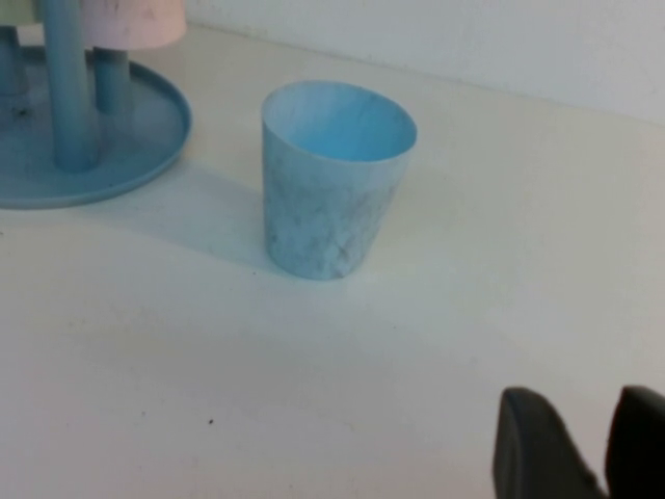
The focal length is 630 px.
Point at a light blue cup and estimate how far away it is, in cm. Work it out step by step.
Position in the image: (338, 140)
Endpoints: (339, 83), (339, 277)
Size in the image = 277 - 83 = 194 px
True size ≈ 10.8 cm
Distance from the camera = focal length * true size / size in the image = 630 * 10.8 / 194 = 35.1 cm
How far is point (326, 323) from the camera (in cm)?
33.3
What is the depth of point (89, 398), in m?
0.275
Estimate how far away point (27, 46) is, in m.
0.478
